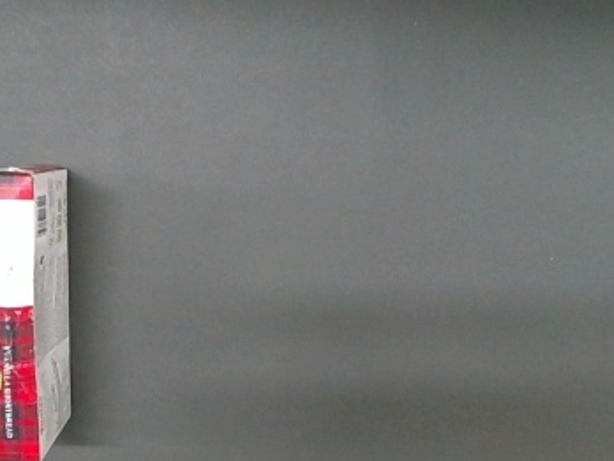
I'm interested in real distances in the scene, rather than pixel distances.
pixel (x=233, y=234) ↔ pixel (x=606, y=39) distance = 12.4 inches.
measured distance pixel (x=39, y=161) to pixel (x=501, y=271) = 14.7 inches.
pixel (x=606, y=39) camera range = 21.8 inches.
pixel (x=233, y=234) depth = 21.2 inches.
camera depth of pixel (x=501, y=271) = 22.2 inches.
